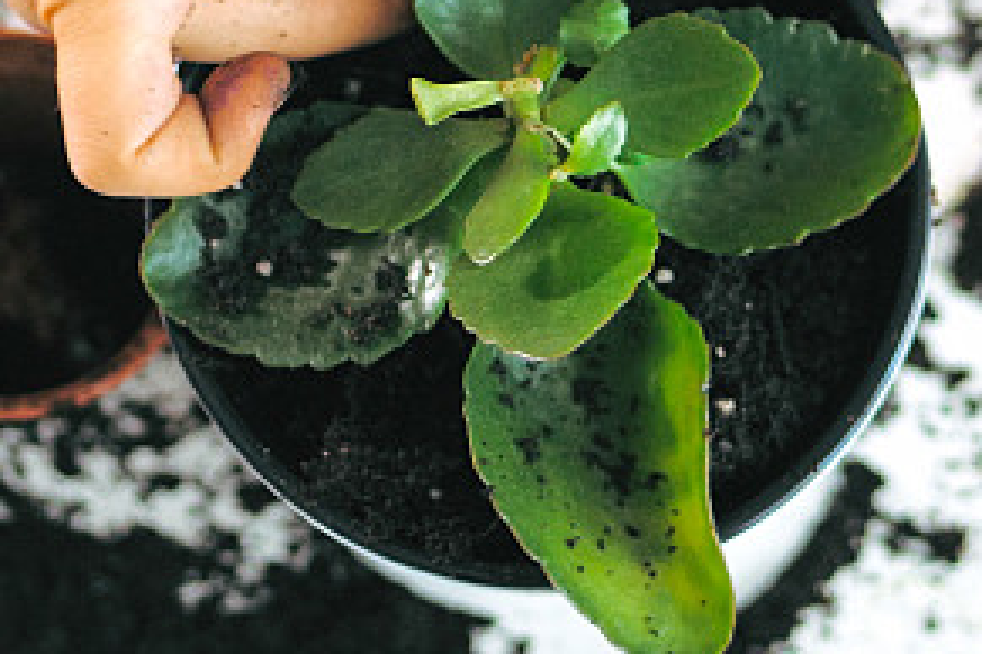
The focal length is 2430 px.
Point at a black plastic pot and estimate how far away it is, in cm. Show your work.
Pixel: (727, 294)
Opposite edges: (254, 470), (929, 166)
Apparent size = √((929 − 254)² + (470 − 166)²) = 740 px
True size ≈ 11.8 cm
Depth = focal length × true size / apparent size = 2430 × 11.8 / 740 = 38.7 cm
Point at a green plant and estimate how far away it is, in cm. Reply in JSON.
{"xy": [548, 200], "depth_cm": 34.9}
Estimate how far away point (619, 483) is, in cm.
35.1
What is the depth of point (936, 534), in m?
0.46
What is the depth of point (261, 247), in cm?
37.4
